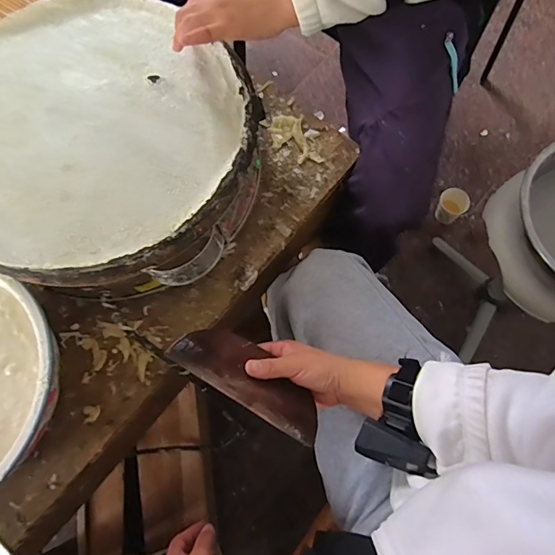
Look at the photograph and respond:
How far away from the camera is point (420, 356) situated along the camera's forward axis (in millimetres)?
507

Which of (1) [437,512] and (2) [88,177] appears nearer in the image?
(1) [437,512]

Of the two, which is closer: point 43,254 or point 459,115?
point 43,254

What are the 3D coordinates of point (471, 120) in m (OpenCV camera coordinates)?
(0.569, -0.459, 1.212)

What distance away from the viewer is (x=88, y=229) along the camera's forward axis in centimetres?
48.2

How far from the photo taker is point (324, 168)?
25.85 inches

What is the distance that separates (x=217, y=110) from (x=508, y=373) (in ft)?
1.402

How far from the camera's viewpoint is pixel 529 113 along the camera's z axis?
1223 millimetres

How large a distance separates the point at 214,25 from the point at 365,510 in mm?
541

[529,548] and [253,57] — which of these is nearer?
[529,548]

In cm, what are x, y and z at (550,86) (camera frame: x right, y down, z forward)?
(84.2, -59.0, 125.8)

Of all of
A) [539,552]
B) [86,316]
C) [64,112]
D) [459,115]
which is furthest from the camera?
[459,115]

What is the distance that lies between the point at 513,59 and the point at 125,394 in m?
1.419

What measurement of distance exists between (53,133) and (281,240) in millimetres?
304

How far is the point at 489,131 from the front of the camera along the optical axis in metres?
1.206

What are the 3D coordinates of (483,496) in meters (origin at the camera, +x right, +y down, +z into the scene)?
(0.132, 0.138, 0.270)

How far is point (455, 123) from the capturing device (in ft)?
3.940

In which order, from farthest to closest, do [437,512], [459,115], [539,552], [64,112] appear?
[459,115] → [64,112] → [437,512] → [539,552]

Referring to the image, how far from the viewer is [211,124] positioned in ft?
1.675

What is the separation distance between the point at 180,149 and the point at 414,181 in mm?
328

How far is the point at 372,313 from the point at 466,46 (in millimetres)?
462

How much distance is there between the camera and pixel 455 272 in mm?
1056

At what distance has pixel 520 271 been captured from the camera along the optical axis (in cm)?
64.6
